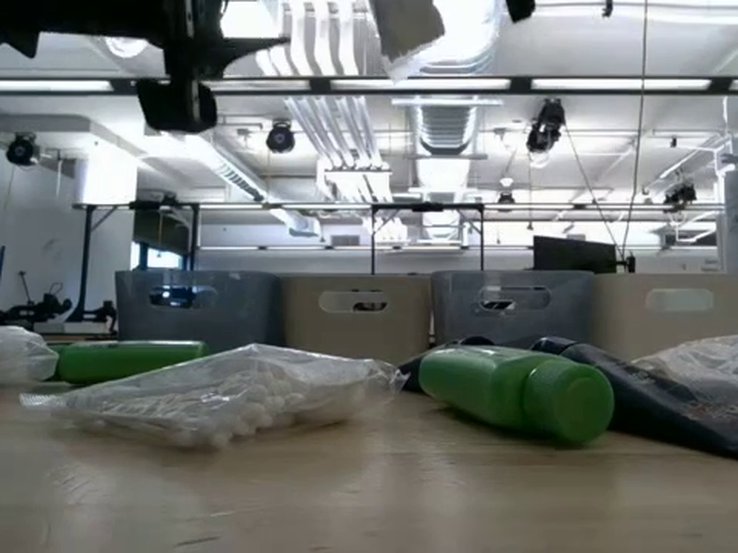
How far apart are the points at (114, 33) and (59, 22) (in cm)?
3.7
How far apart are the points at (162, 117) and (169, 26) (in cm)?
6.8
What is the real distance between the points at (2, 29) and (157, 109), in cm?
12.1
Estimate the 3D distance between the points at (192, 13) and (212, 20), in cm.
2.3
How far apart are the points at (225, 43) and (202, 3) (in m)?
0.101
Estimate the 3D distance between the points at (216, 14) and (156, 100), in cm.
13.0
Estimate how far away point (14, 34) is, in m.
0.379
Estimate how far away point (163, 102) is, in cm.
37.9
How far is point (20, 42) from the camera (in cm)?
38.5
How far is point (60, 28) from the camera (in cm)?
38.5
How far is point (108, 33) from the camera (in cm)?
38.7
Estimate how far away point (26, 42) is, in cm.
39.0
